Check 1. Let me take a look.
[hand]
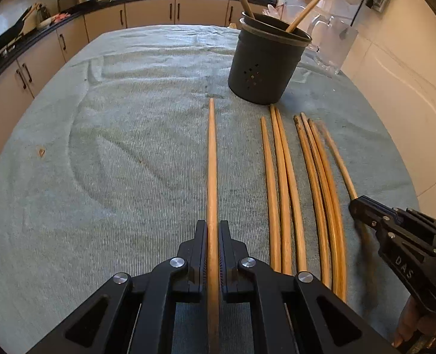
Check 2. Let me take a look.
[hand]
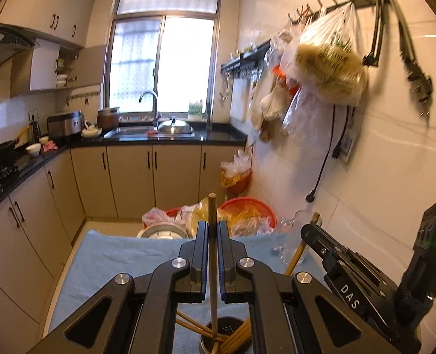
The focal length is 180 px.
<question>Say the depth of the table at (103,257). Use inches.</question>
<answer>I'd estimate 15.6 in.</answer>
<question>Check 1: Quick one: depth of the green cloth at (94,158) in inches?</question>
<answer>I'd estimate 5.6 in.</answer>
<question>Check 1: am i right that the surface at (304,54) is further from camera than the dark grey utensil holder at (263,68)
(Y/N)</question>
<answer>Y.</answer>
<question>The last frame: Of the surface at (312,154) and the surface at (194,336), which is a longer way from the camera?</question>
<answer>The surface at (312,154) is further away.</answer>
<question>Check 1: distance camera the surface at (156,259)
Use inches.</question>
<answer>Around 4.4 in.</answer>
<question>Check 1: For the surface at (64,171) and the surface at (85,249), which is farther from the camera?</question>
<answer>The surface at (64,171) is further.</answer>
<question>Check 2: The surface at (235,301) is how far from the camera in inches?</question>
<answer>It's roughly 2.6 in from the lens.</answer>
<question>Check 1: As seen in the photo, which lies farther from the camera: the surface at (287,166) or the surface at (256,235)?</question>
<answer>I think the surface at (287,166).</answer>
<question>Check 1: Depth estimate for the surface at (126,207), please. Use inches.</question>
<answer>5.0 in from the camera.</answer>
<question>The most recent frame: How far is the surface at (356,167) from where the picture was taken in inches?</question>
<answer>18.0 in or so.</answer>
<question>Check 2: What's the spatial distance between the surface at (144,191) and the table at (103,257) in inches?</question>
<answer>Roughly 41.9 in in a straight line.</answer>
